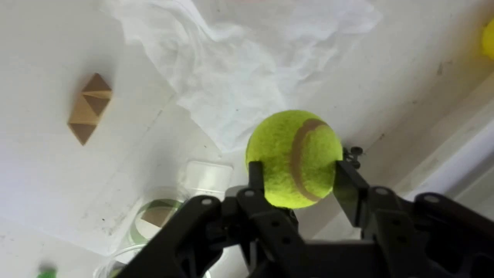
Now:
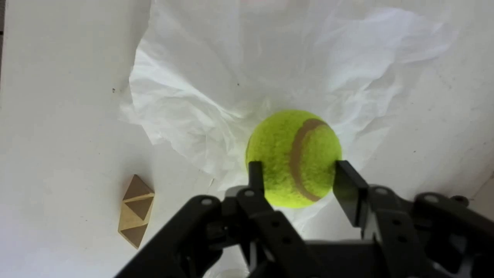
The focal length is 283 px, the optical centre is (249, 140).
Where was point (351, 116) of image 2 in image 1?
[298, 65]
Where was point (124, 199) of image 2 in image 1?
[81, 92]
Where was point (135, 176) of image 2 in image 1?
[96, 75]
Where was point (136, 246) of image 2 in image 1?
[82, 142]
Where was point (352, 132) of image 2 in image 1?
[295, 79]
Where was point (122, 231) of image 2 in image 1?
[71, 124]
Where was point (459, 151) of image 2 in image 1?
[364, 114]
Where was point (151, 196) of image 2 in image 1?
[108, 97]
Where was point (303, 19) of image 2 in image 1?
out of view
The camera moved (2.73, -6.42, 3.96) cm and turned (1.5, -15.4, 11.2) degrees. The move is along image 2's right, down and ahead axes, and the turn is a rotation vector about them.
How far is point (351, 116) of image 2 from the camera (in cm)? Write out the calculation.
In image 1: (298, 65)
Lens distortion: small
With the camera's turn undone = (298, 65) rotated by (-1.5, 15.4, -11.2) degrees = (364, 51)
Shift in y = 51 - 116 = -65 px
Pixels from centre = 51 - 140 = -89 px
Depth = (focal length * move down - pixels from centre * move ahead) / shift = (283 * (-6.42) - (-89) * 3.96) / (-65) = (-1816.86 - (-352.44)) / (-65) = -1464.42 / (-65) = 22.5 cm
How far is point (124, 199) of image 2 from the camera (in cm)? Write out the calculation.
In image 1: (81, 92)
Lens distortion: small
With the camera's turn undone = (81, 92) rotated by (-1.5, 15.4, -11.2) degrees = (167, 127)
Shift in y = 127 - 199 = -72 px
Pixels from centre = 127 - 140 = -13 px
Depth = (focal length * move down - pixels from centre * move ahead) / shift = (283 * (-6.42) - (-13) * 3.96) / (-72) = (-1816.86 - (-51.48)) / (-72) = -1765.38 / (-72) = 24.5 cm
